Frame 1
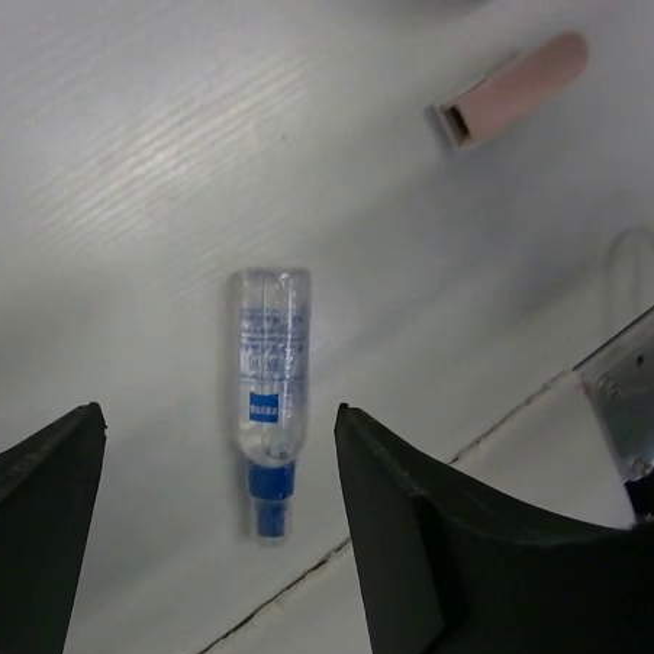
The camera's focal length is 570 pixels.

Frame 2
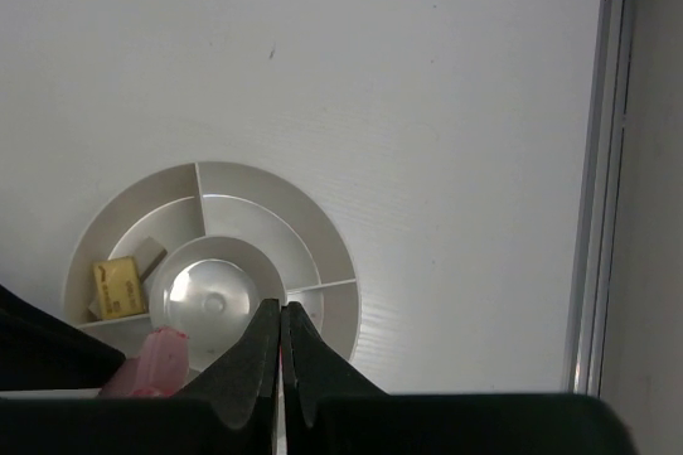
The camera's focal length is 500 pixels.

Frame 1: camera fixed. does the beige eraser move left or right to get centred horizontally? Left
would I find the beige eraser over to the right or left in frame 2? Left
